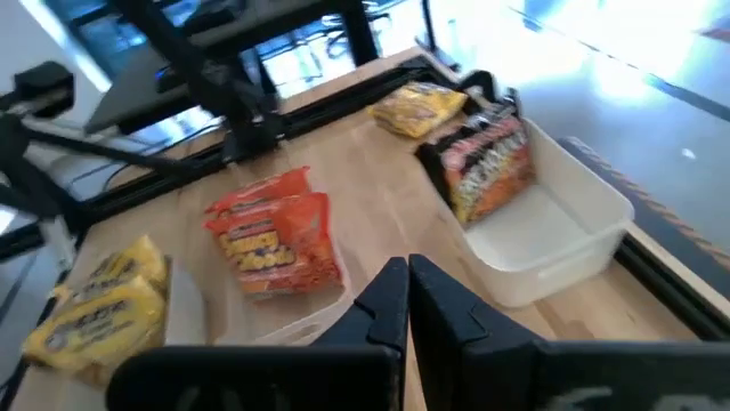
Input: As seen in the photo, which lies farther from the camera: the surface at <100, 58> or the surface at <187, 215>?
Output: the surface at <100, 58>
Input: Estimate how far from the lens the surface at <350, 34> is. Report lengths in mm.
Output: 1625mm
Input: If I'm looking through this camera, how far away is the surface at <280, 328>? Report lengths in mm.
Output: 430mm
